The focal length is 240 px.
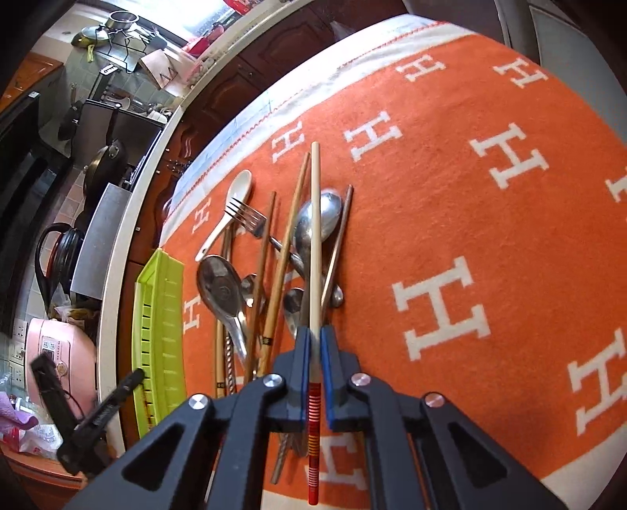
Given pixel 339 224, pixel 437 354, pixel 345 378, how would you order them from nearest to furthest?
1. pixel 345 378
2. pixel 437 354
3. pixel 339 224

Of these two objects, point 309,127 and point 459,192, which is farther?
point 309,127

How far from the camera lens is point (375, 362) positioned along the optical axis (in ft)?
0.414

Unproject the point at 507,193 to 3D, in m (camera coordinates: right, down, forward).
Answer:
(0.113, -0.045, 0.102)

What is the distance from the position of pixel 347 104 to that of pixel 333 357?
0.787 feet

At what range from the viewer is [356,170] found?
17.4 cm

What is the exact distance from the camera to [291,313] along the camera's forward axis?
6.34 inches

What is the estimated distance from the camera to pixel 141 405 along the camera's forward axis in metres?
0.244

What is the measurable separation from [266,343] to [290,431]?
0.327 feet

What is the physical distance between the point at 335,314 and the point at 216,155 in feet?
1.270

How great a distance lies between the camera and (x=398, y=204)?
0.145m

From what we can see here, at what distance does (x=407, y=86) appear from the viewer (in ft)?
0.547

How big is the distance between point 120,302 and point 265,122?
18.22 inches

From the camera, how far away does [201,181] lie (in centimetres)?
38.4

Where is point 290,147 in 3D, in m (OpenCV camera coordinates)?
(-0.026, -0.134, 0.237)

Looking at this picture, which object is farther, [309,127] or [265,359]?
[309,127]

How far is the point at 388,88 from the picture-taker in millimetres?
179

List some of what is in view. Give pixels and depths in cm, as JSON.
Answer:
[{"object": "green tray", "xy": [159, 333], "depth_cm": 24.0}, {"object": "white ceramic spoon", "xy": [231, 208], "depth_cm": 24.7}]
